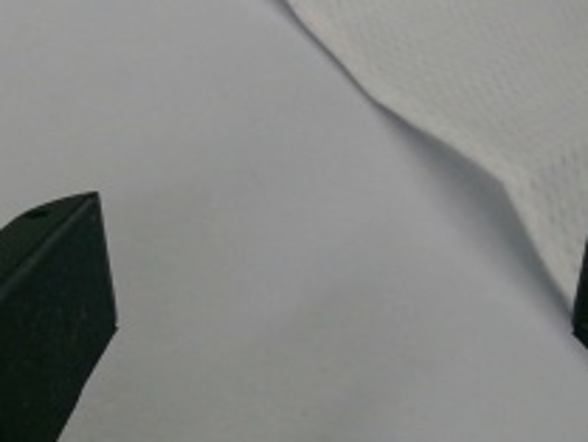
Prompt: Distance of the spot at (97, 297) from the lens? Use a full sentence.
Response: The picture puts the spot at (97, 297) at a depth of 9.8 centimetres.

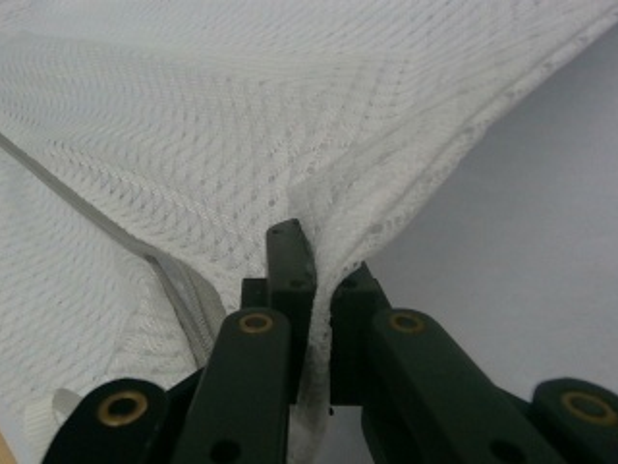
Prompt: Distance of the spot at (205, 53) from the lens? Use a full sentence.
Response: The picture puts the spot at (205, 53) at a depth of 19.8 centimetres.

